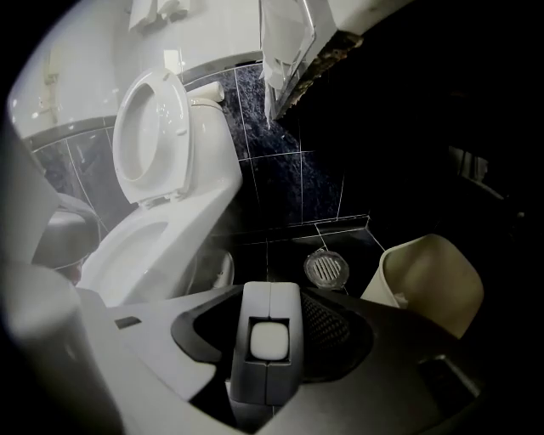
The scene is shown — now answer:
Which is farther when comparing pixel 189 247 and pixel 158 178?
pixel 158 178

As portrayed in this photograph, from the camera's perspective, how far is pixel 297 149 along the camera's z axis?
524 millimetres

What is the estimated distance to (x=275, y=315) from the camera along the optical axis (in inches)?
2.90

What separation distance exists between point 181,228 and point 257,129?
483 mm

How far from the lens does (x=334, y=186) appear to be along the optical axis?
2.063ft

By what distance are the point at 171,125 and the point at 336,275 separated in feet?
2.432

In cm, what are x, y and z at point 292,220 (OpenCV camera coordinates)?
(11.5, 1.2, 74.6)

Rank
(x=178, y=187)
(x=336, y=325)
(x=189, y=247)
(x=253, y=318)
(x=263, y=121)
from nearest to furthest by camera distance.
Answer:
(x=336, y=325), (x=253, y=318), (x=189, y=247), (x=178, y=187), (x=263, y=121)

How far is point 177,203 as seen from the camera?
0.312 metres

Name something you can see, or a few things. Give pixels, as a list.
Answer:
- grey handle (270, 340)

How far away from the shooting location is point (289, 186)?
0.624 meters

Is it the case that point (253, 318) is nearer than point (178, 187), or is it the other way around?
point (253, 318)

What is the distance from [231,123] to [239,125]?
3.3 cm

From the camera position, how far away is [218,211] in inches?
12.07

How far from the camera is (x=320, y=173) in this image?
58.9 cm

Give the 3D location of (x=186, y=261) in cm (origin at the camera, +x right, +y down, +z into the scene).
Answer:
(-14.9, 7.4, 19.0)

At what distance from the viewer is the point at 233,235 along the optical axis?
761 millimetres

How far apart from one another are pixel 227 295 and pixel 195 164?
0.350 metres
